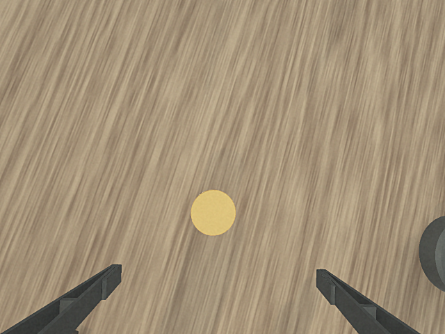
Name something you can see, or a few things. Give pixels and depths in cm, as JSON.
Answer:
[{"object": "cylinder", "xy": [212, 212], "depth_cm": 18.6}]

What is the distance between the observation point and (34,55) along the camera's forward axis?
225 millimetres

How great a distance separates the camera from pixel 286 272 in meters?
0.221

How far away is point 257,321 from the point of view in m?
0.214

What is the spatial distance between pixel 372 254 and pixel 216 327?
0.190 m

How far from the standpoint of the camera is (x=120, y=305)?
20.7 centimetres

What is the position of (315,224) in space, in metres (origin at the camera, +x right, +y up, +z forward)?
(0.105, -0.065, 0.228)

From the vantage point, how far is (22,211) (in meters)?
0.209

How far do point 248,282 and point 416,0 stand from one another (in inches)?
16.20

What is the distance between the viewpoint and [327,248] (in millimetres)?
226

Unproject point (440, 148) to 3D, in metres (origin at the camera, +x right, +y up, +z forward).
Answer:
(0.265, 0.023, 0.246)

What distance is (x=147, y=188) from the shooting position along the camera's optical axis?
21.9cm

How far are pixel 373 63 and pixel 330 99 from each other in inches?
2.98

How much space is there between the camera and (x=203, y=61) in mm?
237

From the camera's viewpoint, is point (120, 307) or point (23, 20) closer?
point (120, 307)

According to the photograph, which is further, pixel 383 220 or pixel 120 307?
pixel 383 220

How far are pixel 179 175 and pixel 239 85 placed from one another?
126mm
